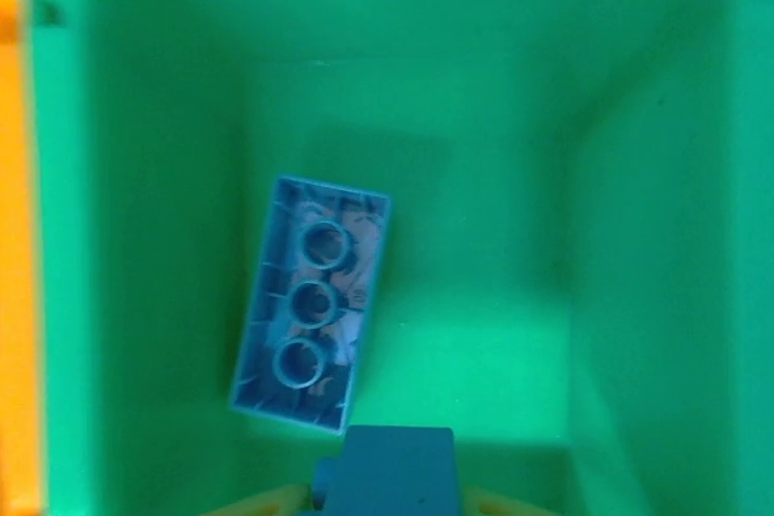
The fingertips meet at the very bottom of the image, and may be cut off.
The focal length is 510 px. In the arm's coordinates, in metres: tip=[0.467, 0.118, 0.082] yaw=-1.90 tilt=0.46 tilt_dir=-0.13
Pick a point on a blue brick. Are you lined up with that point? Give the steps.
Blue brick: pixel (387, 503)
Going straight down, the gripper lands at: (376, 508)
Offset right in the image ~ 0.003 m
Offset up in the image ~ 0.007 m
Image right, in the arm's axes = (cos(yaw), sin(yaw)) = (cos(-1.90), sin(-1.90)) = (-0.323, -0.946)
Image up, in the arm's axes = (-sin(yaw), cos(yaw)) = (0.946, -0.323)
Move = offset right * image right + offset up * image up = 0.003 * (-0.323, -0.946) + 0.007 * (0.946, -0.323) = (0.006, -0.005) m
Goal = tip + move = (0.467, 0.118) + (0.006, -0.005) = (0.473, 0.113) m
Length of the move = sqrt(0.006**2 + (-0.005)**2) = 0.008 m
Lined up (within 0.02 m)? 0.008 < 0.02, so yes
